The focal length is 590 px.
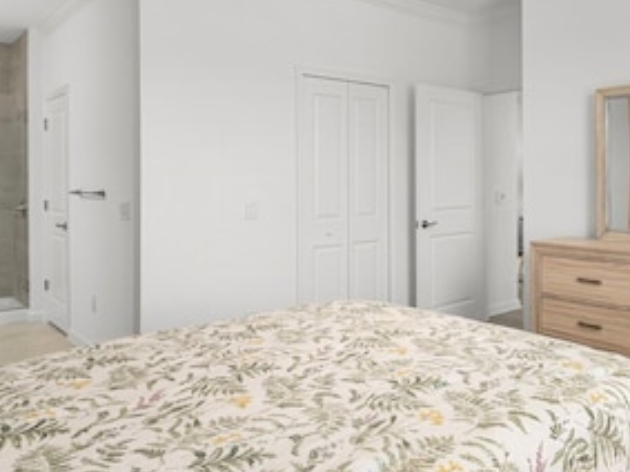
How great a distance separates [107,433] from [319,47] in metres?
3.18

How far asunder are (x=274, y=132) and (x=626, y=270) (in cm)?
230

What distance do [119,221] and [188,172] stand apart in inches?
23.0

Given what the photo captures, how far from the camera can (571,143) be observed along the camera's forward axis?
3.42 meters

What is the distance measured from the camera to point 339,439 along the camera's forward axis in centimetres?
126

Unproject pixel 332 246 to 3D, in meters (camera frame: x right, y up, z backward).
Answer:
(0.16, -0.06, -4.23)

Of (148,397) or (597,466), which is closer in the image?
(597,466)

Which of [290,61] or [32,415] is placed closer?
[32,415]

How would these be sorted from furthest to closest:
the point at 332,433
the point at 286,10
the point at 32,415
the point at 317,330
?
the point at 286,10 > the point at 317,330 > the point at 32,415 > the point at 332,433

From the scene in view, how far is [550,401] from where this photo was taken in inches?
52.9

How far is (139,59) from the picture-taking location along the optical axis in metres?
3.49

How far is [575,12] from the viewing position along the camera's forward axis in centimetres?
330

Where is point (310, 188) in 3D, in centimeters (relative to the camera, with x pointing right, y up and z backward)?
(0, 33, -410)

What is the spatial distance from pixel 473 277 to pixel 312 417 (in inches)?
147

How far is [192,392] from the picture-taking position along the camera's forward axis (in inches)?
63.4

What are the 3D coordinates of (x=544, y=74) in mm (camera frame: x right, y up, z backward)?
(1471, 1037, -3533)

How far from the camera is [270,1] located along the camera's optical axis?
3.85 metres

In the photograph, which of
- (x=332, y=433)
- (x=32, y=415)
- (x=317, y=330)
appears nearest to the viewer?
(x=332, y=433)

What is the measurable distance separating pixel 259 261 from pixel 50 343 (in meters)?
2.06

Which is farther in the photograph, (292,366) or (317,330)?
(317,330)

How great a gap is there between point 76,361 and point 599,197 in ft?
8.76

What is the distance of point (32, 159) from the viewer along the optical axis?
579 cm

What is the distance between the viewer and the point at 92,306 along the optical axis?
454 cm
